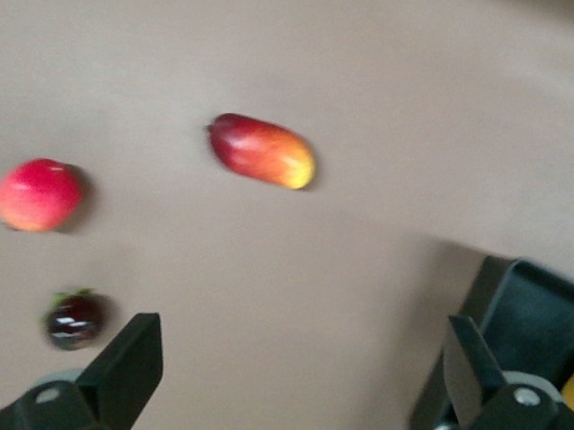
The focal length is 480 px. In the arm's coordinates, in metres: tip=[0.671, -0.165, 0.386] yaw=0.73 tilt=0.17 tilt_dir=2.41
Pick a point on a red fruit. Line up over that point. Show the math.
Red fruit: pixel (37, 195)
Spot straight below the gripper: (332, 241)
Gap right in the picture ≈ -0.305 m
Gap up in the picture ≈ 0.058 m
Picture right, in the arm's axes = (cos(yaw), sin(yaw)) = (cos(0.73), sin(0.73)) = (0.745, 0.667)
Picture up, in the arm's axes = (-sin(yaw), cos(yaw)) = (-0.667, 0.745)
Move = gap right × picture right + gap up × picture up = -0.305 × (0.745, 0.667) + 0.058 × (-0.667, 0.745) = (-0.266, -0.160) m
Goal = tip + move = (0.671, -0.165) + (-0.266, -0.160) = (0.405, -0.325) m
Distance to move = √((-0.266)² + (-0.160)²) = 0.310 m
Lined up to begin with (within 0.02 m)? 0.310 ≥ 0.02, so no
